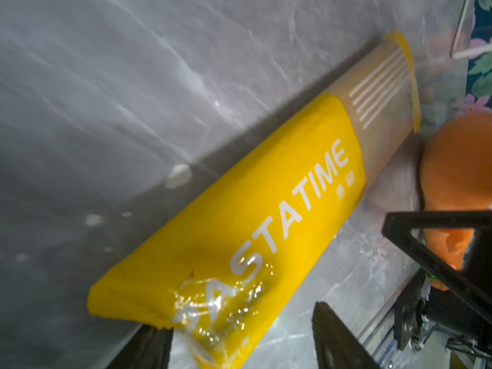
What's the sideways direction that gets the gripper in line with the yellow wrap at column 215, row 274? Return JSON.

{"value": "left"}

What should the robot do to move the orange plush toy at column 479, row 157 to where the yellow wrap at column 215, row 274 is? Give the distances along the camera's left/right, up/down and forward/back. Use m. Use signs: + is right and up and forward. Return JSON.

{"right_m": -0.263, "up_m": -0.061, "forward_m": -0.154}

